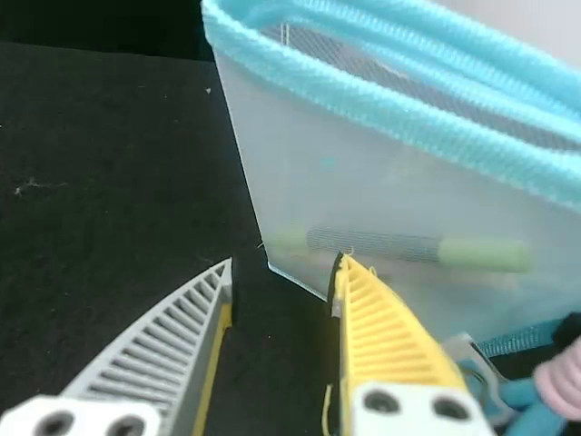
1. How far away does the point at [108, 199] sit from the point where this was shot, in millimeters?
About 334 mm.
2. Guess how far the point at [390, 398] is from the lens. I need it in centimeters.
About 7.3 cm.
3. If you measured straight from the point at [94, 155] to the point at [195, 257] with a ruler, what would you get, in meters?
About 0.145 m.
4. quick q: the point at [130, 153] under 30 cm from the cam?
No.
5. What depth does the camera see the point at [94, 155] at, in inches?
About 14.4 in.
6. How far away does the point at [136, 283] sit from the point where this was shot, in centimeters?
About 28.4 cm.
